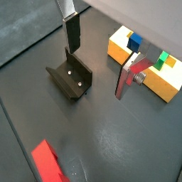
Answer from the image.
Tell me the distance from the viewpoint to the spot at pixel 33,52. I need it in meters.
Maybe 0.428 m.
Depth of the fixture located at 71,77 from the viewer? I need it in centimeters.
Depth: 36.6 cm.
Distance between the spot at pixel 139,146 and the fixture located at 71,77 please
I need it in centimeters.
I get 24.7 cm.
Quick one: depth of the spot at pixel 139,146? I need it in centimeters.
Somewhere near 28.0 cm.
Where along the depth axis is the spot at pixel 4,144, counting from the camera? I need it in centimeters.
Roughly 25.8 cm from the viewpoint.
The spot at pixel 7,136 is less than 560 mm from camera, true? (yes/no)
Yes.
